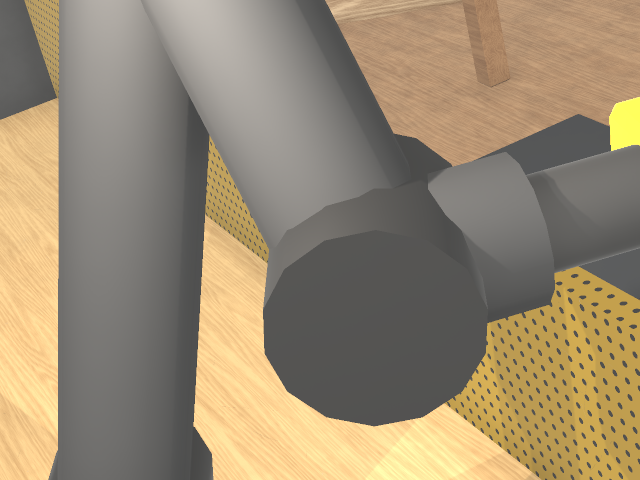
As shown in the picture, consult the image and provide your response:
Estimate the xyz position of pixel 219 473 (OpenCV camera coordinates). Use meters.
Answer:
(-0.071, 0.165, 1.026)

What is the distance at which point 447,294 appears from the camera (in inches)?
22.80

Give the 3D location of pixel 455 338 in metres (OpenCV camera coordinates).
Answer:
(0.055, 0.040, 0.589)

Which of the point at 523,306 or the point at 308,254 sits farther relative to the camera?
the point at 523,306

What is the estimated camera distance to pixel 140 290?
69.2 centimetres

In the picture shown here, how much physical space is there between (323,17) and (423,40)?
306.4 centimetres

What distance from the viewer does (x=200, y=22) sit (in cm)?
59.7

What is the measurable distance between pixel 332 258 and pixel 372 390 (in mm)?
64

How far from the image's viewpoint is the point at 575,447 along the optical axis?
873 millimetres

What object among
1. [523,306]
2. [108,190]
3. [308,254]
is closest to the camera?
[308,254]

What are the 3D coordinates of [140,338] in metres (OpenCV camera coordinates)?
(-0.087, 0.048, 0.704)

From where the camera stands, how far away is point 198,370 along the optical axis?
1.16 metres

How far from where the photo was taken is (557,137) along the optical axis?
91.42 inches

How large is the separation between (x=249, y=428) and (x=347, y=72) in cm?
50.8

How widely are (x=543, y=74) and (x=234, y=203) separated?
2070 millimetres

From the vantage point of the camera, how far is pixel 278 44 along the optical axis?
1.948 ft

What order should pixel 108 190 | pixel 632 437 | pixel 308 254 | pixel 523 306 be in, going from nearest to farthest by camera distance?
pixel 308 254 → pixel 523 306 → pixel 108 190 → pixel 632 437

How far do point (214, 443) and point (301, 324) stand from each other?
49.3 centimetres

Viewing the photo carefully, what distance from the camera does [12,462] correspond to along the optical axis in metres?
1.10

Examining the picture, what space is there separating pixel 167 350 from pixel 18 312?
63.7cm

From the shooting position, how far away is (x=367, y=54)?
3.64 meters

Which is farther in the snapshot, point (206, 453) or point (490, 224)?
point (206, 453)
